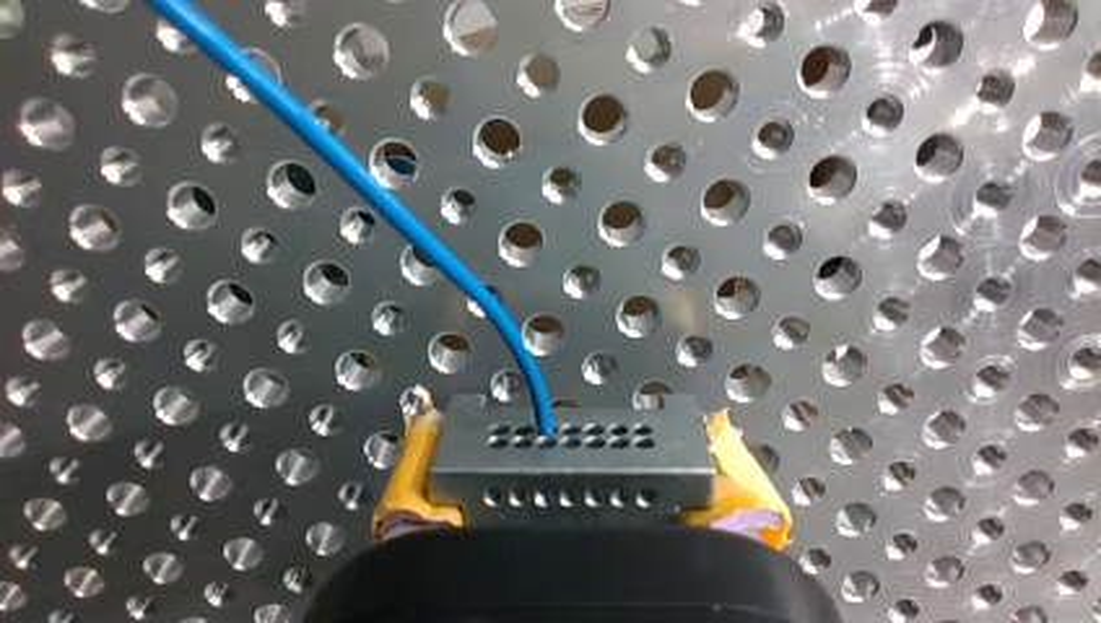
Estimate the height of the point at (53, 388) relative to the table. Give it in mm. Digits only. 0
